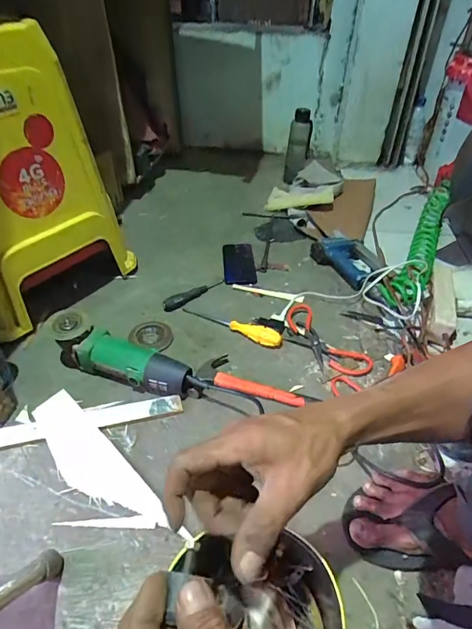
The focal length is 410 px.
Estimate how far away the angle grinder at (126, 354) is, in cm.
69.9
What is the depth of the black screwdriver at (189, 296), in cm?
88.3
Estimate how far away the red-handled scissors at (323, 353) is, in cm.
78.3
